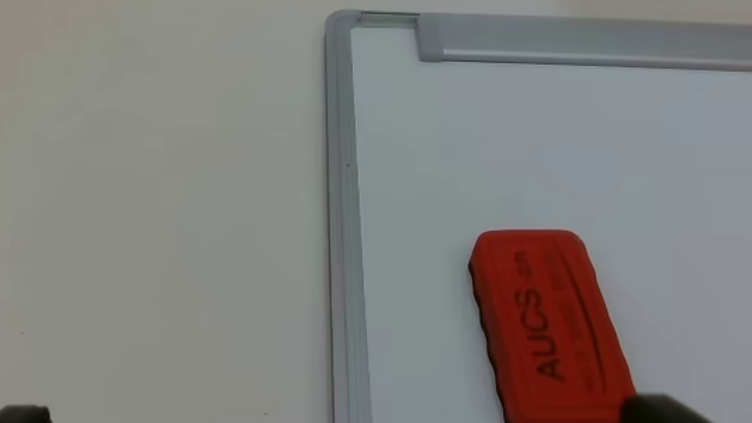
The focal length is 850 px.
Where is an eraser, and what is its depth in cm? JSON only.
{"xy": [562, 375], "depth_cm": 39.4}
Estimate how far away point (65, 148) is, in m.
0.50
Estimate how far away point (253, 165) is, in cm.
50.4
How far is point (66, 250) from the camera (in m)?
0.46
